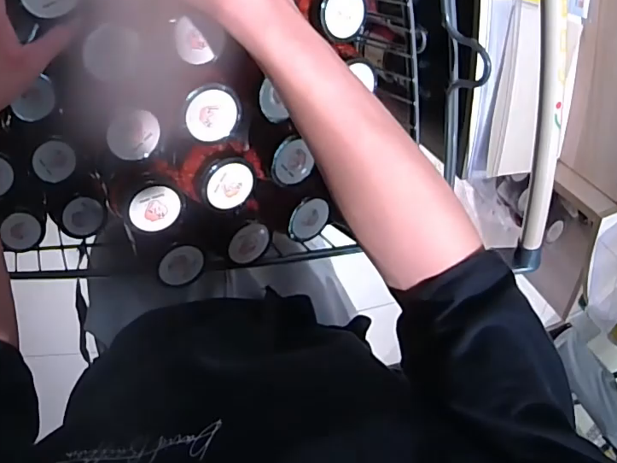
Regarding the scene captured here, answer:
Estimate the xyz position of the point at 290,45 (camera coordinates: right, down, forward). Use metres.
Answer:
(-0.009, -0.113, 0.310)

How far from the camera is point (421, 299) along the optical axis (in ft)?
1.109

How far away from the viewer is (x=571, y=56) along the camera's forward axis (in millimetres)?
667

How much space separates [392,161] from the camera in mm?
319

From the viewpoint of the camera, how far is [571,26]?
0.649 meters

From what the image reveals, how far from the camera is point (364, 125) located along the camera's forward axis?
314 mm

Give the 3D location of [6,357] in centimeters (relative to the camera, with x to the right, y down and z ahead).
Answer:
(-22.9, 11.2, 36.4)

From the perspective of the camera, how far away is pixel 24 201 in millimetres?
524

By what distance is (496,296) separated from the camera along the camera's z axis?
0.325m

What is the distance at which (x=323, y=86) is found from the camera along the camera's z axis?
1.017ft

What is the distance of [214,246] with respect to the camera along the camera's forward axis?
51.2 cm
